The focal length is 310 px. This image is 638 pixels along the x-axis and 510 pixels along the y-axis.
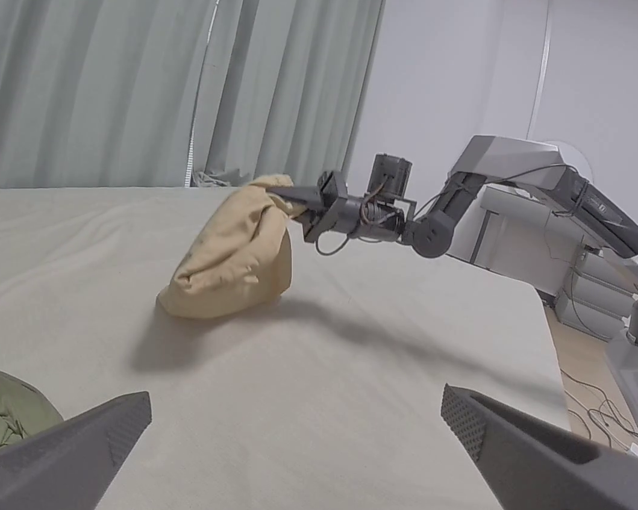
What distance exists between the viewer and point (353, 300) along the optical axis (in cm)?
63.0

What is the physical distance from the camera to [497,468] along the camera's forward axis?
0.230 feet

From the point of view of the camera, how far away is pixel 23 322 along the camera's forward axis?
0.291 metres

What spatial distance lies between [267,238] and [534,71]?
2.977 metres

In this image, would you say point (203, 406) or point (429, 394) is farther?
point (429, 394)

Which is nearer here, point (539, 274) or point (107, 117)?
point (107, 117)

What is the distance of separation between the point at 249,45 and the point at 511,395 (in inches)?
61.99

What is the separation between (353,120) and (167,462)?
7.639ft

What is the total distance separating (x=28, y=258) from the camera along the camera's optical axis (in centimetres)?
41.4

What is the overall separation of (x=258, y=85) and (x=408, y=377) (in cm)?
148.8

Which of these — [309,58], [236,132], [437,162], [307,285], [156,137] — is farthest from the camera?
[437,162]

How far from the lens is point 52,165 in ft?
2.731

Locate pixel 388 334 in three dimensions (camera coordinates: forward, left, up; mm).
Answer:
(541, -123, -139)

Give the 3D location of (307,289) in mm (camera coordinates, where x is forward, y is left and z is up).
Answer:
(628, 23, -69)

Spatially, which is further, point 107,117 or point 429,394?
point 107,117

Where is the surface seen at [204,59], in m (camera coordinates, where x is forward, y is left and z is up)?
(1.143, 0.481, 0.843)

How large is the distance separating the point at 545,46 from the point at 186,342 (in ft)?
10.615

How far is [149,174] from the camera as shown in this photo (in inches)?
46.55

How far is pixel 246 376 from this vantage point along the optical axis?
359 mm

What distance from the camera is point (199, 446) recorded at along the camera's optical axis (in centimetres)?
25.3

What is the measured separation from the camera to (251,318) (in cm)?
47.9

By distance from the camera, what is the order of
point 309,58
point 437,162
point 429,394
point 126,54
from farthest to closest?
point 437,162, point 309,58, point 126,54, point 429,394

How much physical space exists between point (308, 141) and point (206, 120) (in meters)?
0.766
